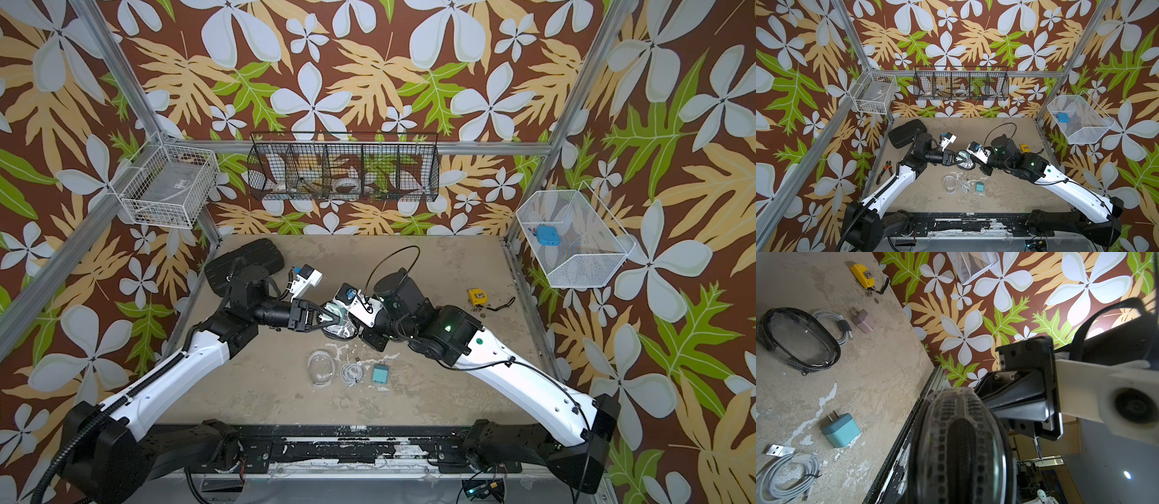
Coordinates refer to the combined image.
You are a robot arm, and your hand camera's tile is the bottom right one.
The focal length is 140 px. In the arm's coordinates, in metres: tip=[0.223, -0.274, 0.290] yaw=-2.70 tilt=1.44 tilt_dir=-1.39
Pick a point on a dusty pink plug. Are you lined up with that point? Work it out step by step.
Dusty pink plug: at (864, 320)
Where the gripper would land, going straight down: (766, 494)
Gap right in the picture ≈ -0.062 m (measured parallel to the ground, though from here the point appears right of the landing spot)
Gap up in the picture ≈ 0.331 m
Picture right, in the arm's axes = (cos(yaw), sin(yaw)) = (cos(-2.70), sin(-2.70)) = (-0.904, -0.427)
Picture up, in the arm's axes = (-sin(yaw), cos(yaw)) = (0.427, -0.904)
Move = gap right × picture right + gap up × picture up = -0.062 × (-0.904, -0.427) + 0.331 × (0.427, -0.904) = (0.197, -0.273) m
Goal = tip + move = (0.223, -0.274) + (0.197, -0.273) = (0.420, -0.547) m
Distance to move = √(0.197² + (-0.273)²) = 0.337 m
Lined up (within 0.02 m)? 0.337 ≥ 0.02, so no
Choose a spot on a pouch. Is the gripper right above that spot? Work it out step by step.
Pouch: at (801, 339)
Where the gripper would land, going straight down: (766, 494)
Gap right in the picture ≈ -0.104 m (measured parallel to the ground, though from here the point appears right of the landing spot)
Gap up in the picture ≈ 0.202 m
Picture right, in the arm's axes = (cos(yaw), sin(yaw)) = (cos(-2.70), sin(-2.70)) = (-0.904, -0.427)
Picture up, in the arm's axes = (-sin(yaw), cos(yaw)) = (0.427, -0.904)
Move = gap right × picture right + gap up × picture up = -0.104 × (-0.904, -0.427) + 0.202 × (0.427, -0.904) = (0.180, -0.138) m
Goal = tip + move = (0.223, -0.274) + (0.180, -0.138) = (0.403, -0.412) m
Distance to move = √(0.180² + (-0.138)²) = 0.227 m
Lined up (within 0.02 m)? 0.227 ≥ 0.02, so no
